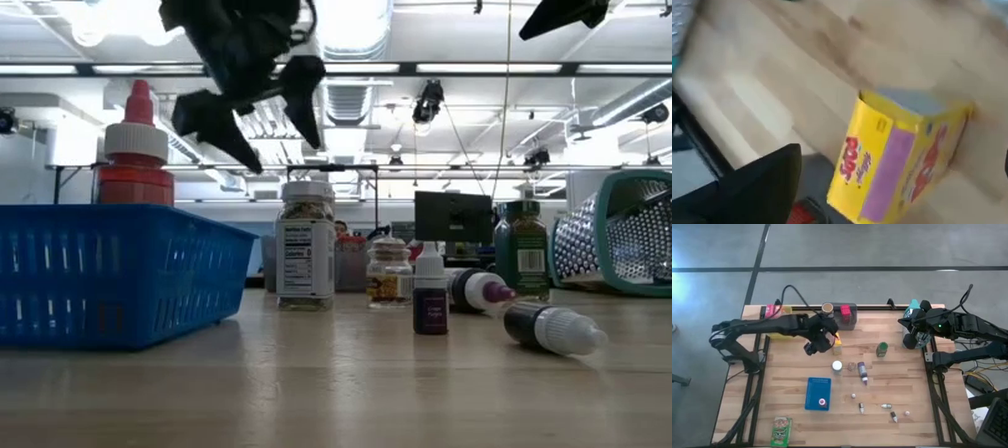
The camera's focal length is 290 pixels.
Guess how far the box at (x=898, y=157) is from the lens.
[A] 15.0 cm
[B] 23.7 cm
=> A
In the camera's picture, would you move the gripper up or down to point at the box at (x=898, y=157)?
[A] up
[B] down
=> B
